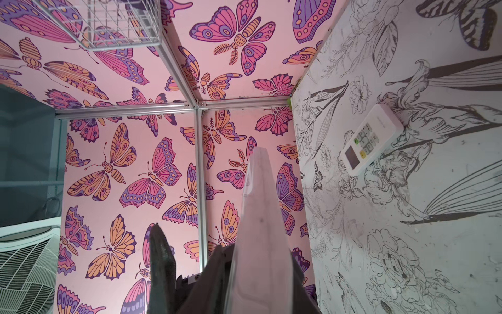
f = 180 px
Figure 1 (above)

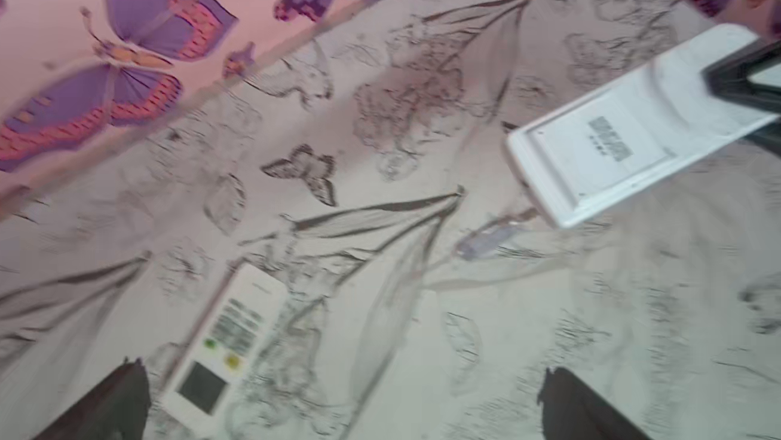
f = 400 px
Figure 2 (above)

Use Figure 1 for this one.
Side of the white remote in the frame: right.
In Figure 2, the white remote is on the left.
